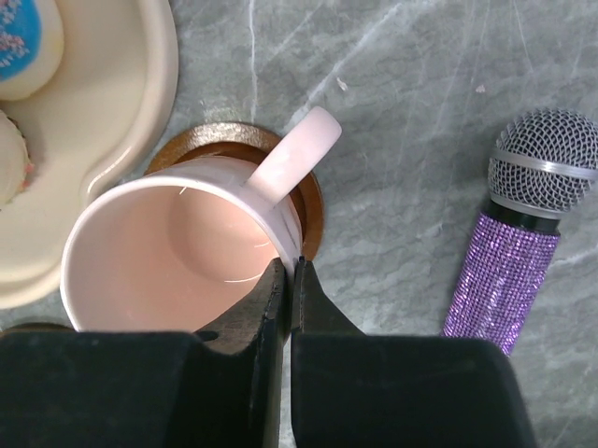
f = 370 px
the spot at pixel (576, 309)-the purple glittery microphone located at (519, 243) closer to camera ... The purple glittery microphone located at (519, 243).
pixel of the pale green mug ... Not in view.
